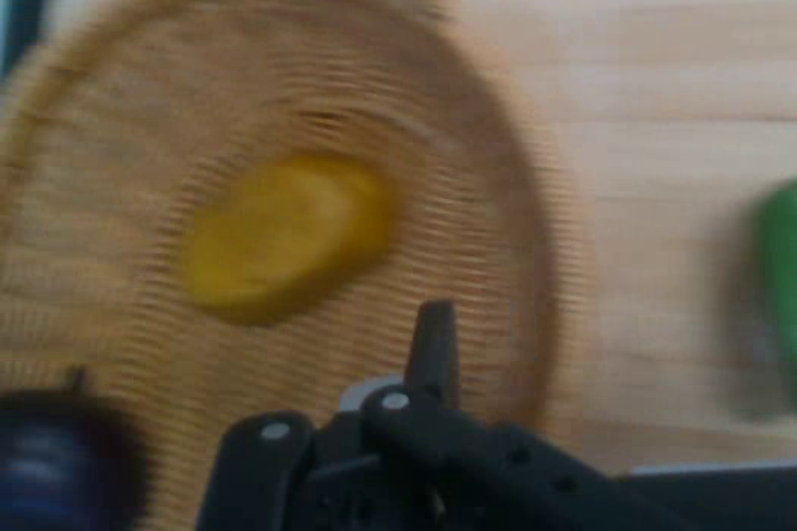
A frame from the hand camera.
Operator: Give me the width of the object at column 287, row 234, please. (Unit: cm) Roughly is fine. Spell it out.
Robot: Six centimetres.
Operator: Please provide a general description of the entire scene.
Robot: A round woven basket holding a smooth yellow object rests on a light wooden surface, with a dark, rounded, glossy object at the lower left. A green object is partly visible at the right edge, and a black mechanical gripper extends into view from the bottom. The image is somewhat blurred.
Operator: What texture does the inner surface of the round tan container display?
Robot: It displays a ridged, woven texture.
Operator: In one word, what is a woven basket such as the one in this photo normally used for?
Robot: Holding
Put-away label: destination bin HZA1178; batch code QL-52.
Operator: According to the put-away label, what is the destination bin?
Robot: The destination bin is HZA1178.
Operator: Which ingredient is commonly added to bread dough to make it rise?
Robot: Yeast
